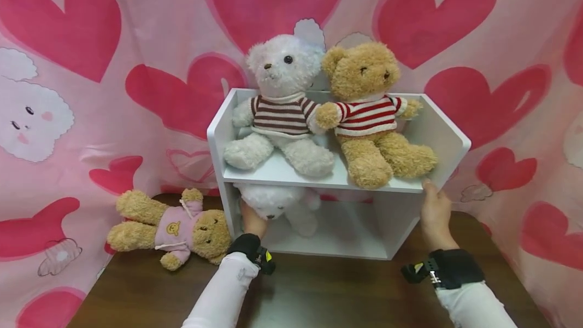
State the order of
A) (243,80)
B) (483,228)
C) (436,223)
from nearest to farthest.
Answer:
(436,223)
(243,80)
(483,228)

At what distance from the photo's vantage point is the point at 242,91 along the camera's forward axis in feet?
1.797

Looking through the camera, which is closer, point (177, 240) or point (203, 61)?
point (203, 61)

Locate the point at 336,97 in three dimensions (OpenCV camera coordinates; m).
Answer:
(0.083, -0.138, 0.489)

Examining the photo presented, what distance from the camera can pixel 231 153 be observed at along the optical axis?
0.449m

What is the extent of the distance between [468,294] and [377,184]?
20.2cm

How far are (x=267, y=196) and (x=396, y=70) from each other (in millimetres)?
327

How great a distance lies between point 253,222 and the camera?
1.731ft

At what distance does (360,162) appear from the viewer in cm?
43.7

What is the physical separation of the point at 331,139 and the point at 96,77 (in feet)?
1.515

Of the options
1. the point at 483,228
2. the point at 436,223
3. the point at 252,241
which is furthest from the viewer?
the point at 483,228

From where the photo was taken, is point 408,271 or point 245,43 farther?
point 245,43

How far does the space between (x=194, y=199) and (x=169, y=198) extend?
23.0 centimetres

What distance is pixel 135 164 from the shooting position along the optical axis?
0.623m

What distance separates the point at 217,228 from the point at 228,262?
0.587 feet

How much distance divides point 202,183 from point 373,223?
0.510 metres

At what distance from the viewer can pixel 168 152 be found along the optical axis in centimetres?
63.4

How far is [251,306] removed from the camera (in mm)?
546

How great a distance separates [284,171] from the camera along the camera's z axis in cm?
48.1

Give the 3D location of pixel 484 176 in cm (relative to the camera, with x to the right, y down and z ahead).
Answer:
(50.5, 3.6, 70.5)

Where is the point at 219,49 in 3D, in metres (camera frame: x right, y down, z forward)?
(-0.140, -0.246, 0.486)

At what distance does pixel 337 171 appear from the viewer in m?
0.493

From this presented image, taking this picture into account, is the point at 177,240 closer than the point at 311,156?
No
